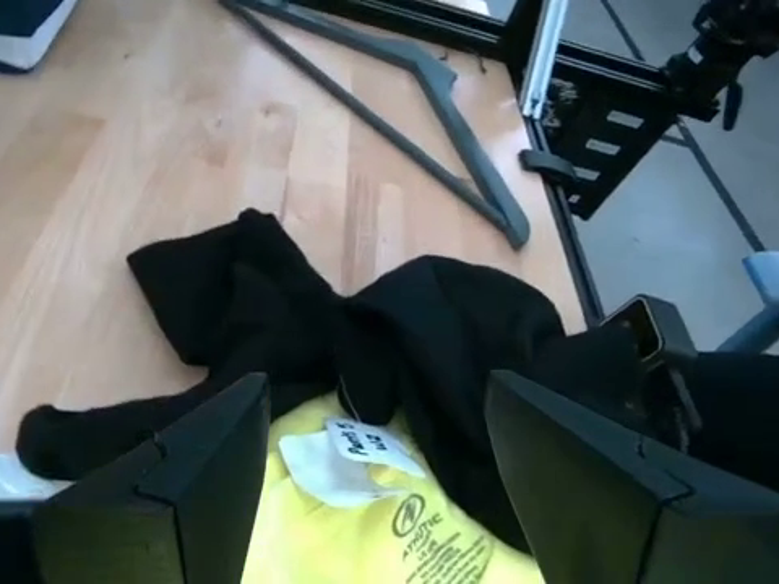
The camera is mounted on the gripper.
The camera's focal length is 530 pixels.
What's the remaining forward stroke to the black cloth at pixel <354, 331> in m?
=> 0.123
Is the arm lined up on the yellow cloth at pixel <374, 523>, give or take 0.04 m? Reply YES or NO.
=> NO.
would 0.034 m of forward travel leave the gripper short of the yellow cloth at pixel <374, 523>
Reply YES or NO.
=> YES.
